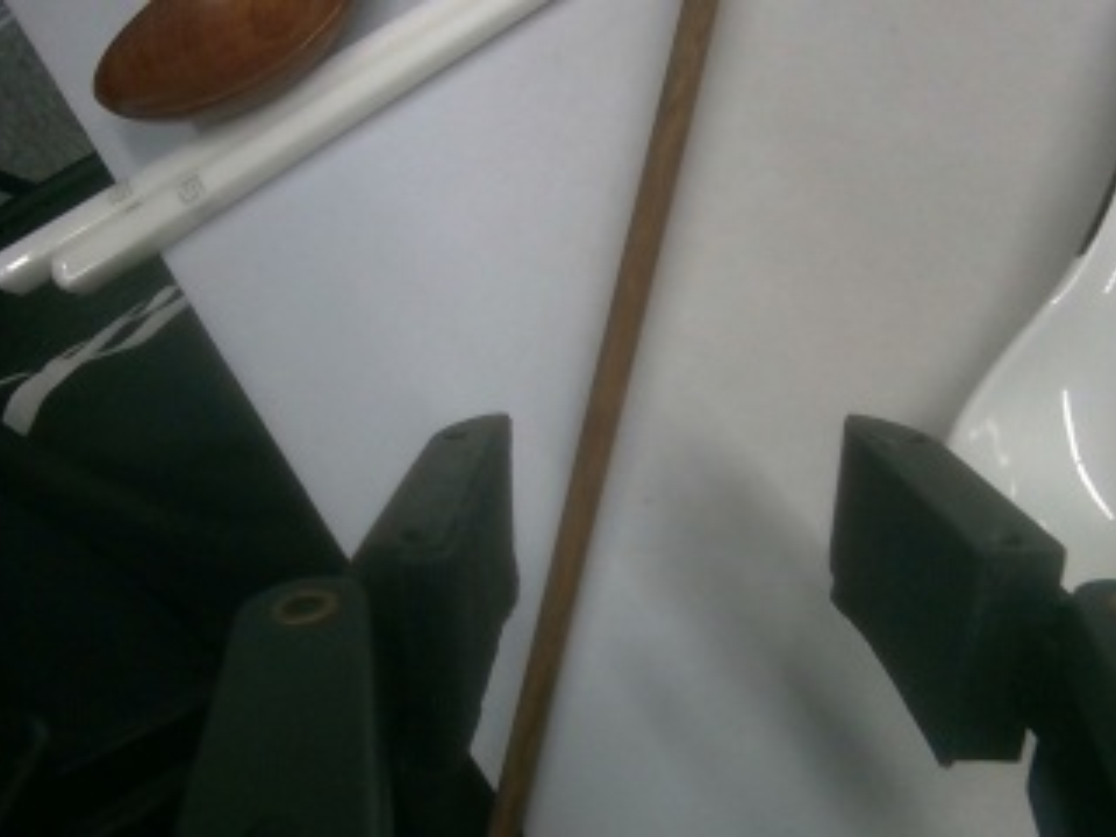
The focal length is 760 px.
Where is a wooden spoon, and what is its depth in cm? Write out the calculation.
Pixel: (204, 57)
Endpoints: (102, 59), (319, 59)
Size in pixels = 319 - 102 = 217 px
True size: about 4.1 cm
Distance = focal length * true size / size in pixels = 760 * 4.1 / 217 = 14.4 cm
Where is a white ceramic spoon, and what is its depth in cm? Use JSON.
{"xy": [1082, 423], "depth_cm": 11.9}
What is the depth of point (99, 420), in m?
0.20
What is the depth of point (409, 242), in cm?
14.9
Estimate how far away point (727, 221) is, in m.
0.14
